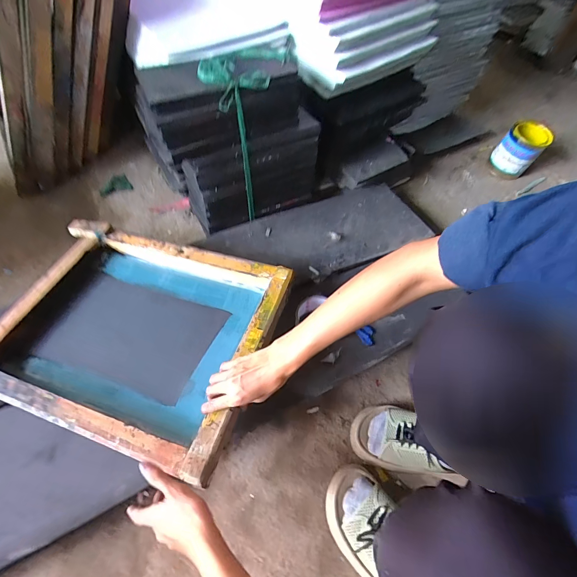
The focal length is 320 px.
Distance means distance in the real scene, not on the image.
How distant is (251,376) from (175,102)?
482 mm

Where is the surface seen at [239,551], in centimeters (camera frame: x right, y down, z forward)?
(-7.6, 40.6, 49.8)

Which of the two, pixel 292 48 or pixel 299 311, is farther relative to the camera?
pixel 292 48

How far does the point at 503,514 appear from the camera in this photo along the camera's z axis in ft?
0.634

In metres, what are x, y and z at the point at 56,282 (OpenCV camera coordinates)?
(-0.456, -0.012, 0.633)

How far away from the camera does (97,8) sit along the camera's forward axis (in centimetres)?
72.4

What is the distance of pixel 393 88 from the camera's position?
86.2 cm

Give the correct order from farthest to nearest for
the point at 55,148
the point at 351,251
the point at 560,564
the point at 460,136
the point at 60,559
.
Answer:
1. the point at 460,136
2. the point at 55,148
3. the point at 351,251
4. the point at 60,559
5. the point at 560,564

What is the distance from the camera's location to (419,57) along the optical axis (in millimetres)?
832

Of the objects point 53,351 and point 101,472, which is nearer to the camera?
point 101,472

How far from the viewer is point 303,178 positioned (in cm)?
79.1

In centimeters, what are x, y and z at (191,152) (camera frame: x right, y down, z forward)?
(-18.3, -25.8, 61.0)

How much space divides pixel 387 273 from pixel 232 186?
1.511 feet

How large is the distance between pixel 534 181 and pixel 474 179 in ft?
0.636

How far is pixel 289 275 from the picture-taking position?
58.7 cm

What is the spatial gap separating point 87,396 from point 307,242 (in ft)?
1.674

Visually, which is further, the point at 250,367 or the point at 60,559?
the point at 60,559

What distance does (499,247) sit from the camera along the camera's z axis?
0.252 metres

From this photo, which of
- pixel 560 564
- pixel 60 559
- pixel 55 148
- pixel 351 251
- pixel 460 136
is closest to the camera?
pixel 560 564

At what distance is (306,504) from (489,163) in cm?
114.7

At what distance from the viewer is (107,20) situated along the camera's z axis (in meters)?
0.759

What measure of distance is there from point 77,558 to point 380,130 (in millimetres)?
1143

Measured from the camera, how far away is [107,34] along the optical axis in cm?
77.8
